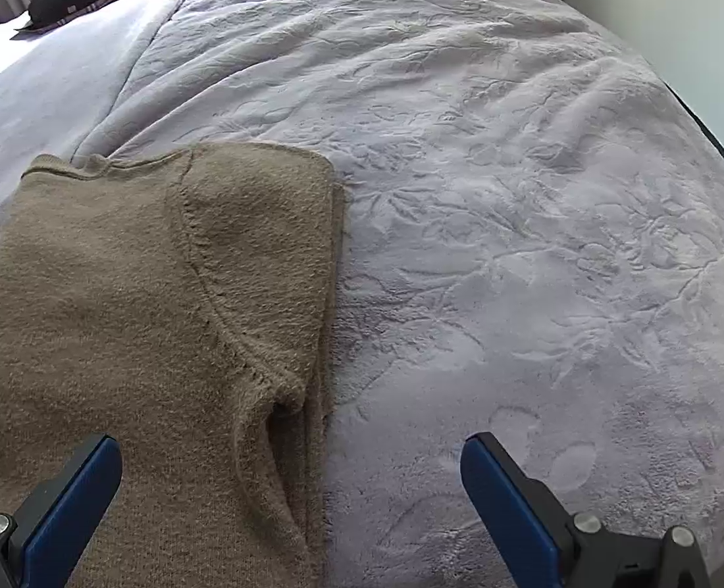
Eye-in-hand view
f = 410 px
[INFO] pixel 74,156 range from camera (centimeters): 28.7
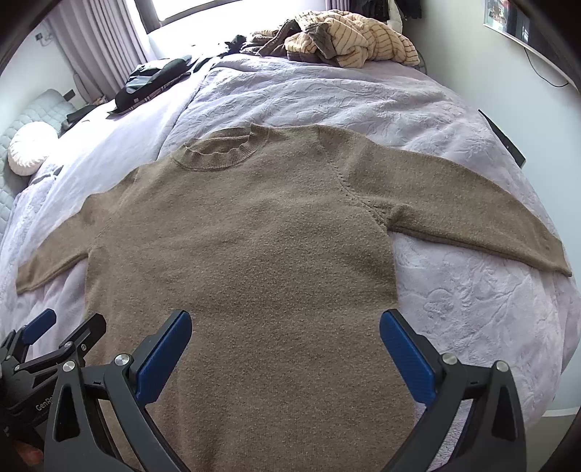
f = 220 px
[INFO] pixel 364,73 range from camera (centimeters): 41.1
